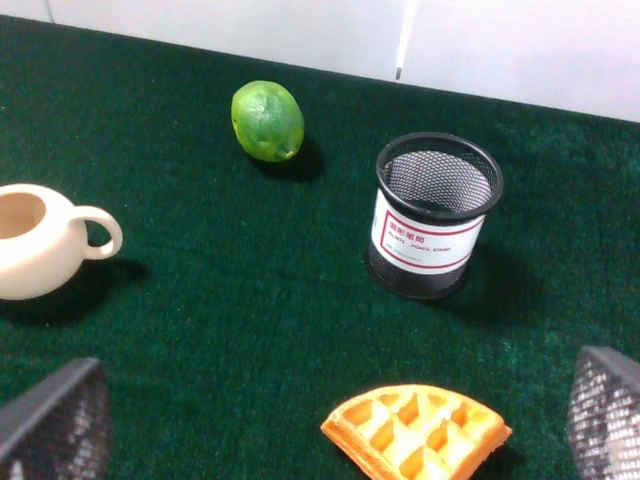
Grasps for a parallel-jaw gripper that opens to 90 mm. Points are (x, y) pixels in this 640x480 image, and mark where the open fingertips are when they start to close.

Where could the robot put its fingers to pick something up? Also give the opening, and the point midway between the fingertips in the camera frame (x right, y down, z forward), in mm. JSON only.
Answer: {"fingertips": [[218, 119], [316, 126]], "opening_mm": 89, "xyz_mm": [-49, -107, 553]}

